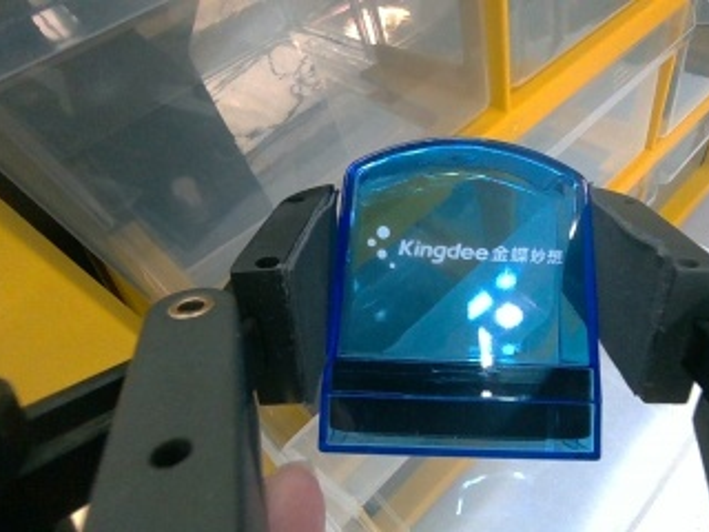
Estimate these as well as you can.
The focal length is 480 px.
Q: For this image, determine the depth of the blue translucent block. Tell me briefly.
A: I'd estimate 94mm.
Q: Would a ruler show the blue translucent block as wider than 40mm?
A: Yes.
